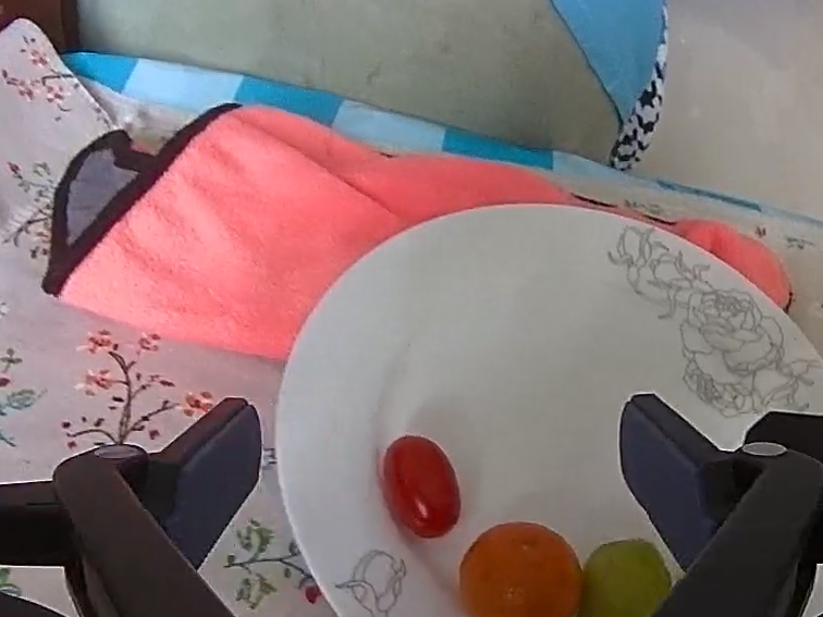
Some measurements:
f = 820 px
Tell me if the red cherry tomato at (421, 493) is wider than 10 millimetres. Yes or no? yes
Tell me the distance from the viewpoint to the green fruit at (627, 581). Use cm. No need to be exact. 20
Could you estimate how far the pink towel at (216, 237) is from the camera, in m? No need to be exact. 0.28
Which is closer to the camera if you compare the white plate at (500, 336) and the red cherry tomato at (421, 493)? red cherry tomato
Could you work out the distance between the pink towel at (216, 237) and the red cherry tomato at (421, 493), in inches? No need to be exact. 5
